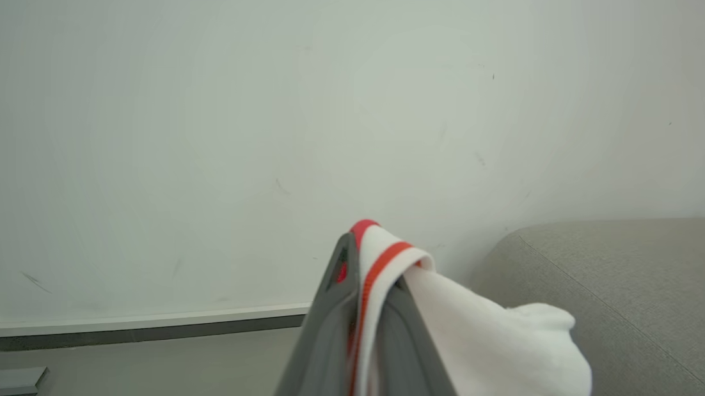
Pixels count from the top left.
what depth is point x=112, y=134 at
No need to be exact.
around 53 cm
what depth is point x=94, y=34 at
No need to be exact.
around 47 cm
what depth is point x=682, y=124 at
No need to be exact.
around 79 cm
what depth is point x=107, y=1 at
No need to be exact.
around 46 cm
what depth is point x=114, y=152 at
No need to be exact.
around 54 cm
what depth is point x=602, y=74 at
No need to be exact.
around 68 cm
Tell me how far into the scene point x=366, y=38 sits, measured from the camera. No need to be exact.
around 56 cm
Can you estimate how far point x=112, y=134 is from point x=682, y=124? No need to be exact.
around 130 cm
